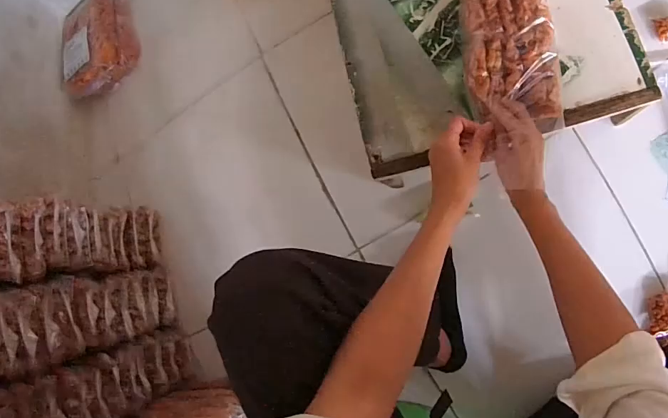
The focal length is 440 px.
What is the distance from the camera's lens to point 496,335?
0.631 metres

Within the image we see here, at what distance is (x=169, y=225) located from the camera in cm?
81.4

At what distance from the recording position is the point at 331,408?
0.321 meters

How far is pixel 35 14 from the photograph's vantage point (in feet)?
2.500

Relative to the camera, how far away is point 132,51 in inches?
33.70

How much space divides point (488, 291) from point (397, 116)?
0.312m

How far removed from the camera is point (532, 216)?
0.420m

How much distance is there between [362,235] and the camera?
2.318 ft

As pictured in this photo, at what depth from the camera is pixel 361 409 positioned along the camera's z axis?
0.327 metres

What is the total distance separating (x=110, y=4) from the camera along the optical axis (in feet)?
2.724

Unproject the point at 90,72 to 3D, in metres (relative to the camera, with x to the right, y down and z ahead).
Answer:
(-0.549, -0.271, 0.823)

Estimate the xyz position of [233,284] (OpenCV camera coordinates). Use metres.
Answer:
(-0.087, 0.066, 0.371)

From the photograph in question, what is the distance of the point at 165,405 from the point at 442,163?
0.552 meters

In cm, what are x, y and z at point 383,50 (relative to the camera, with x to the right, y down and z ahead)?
(6.2, -20.2, 53.1)
